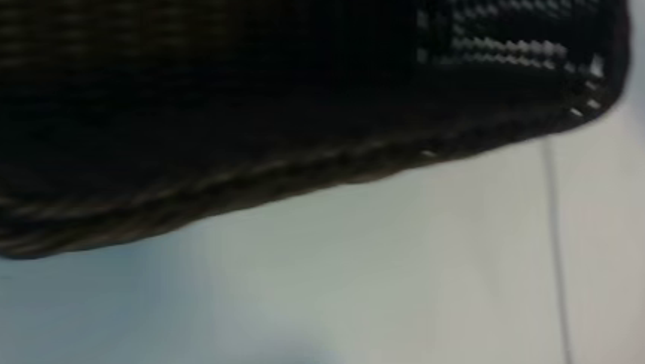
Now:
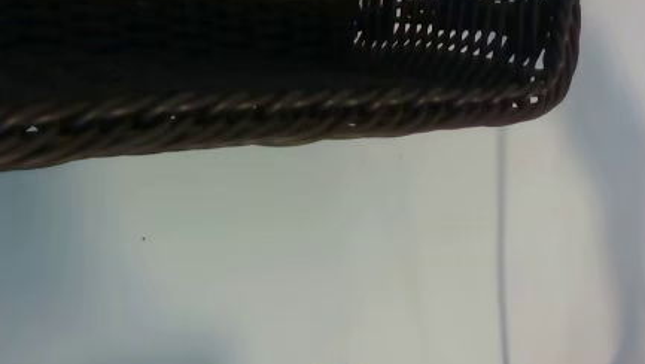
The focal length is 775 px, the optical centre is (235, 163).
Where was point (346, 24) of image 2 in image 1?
[410, 44]
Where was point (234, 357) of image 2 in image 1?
[335, 359]
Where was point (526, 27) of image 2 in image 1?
[580, 36]
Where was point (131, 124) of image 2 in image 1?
[237, 184]
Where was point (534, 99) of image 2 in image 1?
[593, 103]
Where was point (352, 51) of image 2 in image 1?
[417, 70]
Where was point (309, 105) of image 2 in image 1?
[388, 143]
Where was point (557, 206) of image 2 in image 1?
[632, 182]
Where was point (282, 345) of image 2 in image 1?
[377, 343]
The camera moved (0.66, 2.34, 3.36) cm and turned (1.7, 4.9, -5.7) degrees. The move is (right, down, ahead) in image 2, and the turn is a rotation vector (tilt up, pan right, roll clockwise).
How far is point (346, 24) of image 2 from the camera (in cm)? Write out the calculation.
Match in image 1: (410, 44)
Lens distortion: small
With the camera's turn undone = (410, 44) rotated by (-1.7, -4.9, 5.7) degrees = (351, 83)
Shift in y = 83 - 24 = 59 px
Pixels from centre = 83 - 163 = -80 px
Depth = (focal length * move down - pixels from centre * move ahead) / shift = (775 * 2.34 - (-80) * 3.36) / 59 = (1813.5 - (-268.8)) / 59 = 2082.3 / 59 = 35.3 cm
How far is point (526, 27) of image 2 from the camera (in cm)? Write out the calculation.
Match in image 1: (580, 36)
Lens distortion: small
With the camera's turn undone = (580, 36) rotated by (-1.7, -4.9, 5.7) degrees = (512, 94)
Shift in y = 94 - 27 = 67 px
Pixels from centre = 94 - 163 = -69 px
Depth = (focal length * move down - pixels from centre * move ahead) / shift = (775 * 2.34 - (-69) * 3.36) / 67 = (1813.5 - (-231.84)) / 67 = 2045.34 / 67 = 30.5 cm
